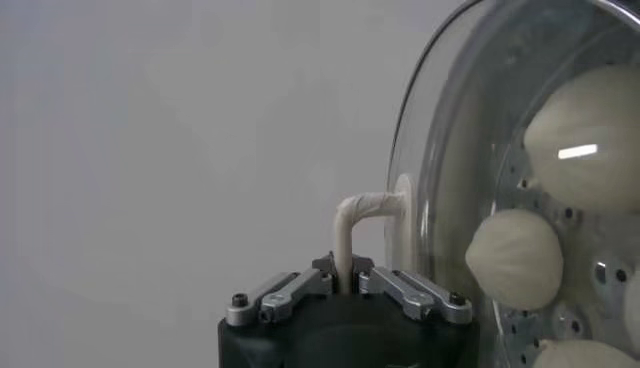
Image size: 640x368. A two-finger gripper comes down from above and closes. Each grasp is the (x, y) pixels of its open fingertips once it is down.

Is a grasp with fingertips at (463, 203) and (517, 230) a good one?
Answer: No

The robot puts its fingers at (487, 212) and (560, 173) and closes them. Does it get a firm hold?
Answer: No

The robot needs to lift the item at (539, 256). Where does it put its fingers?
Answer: [[515, 316], [523, 198]]

